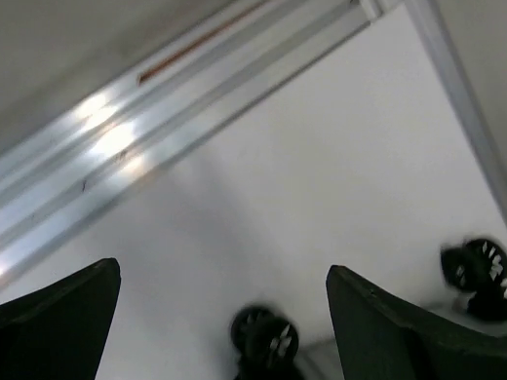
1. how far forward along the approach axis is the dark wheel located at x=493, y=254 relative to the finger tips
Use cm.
15.5 centimeters.
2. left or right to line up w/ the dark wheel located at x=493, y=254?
Right.
